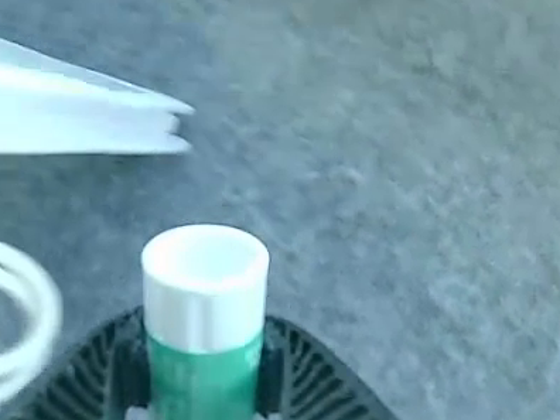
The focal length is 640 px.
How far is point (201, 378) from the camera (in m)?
0.110
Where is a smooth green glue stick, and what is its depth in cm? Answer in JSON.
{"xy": [208, 308], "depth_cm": 10.4}
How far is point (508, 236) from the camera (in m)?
0.257
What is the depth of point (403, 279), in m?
0.254
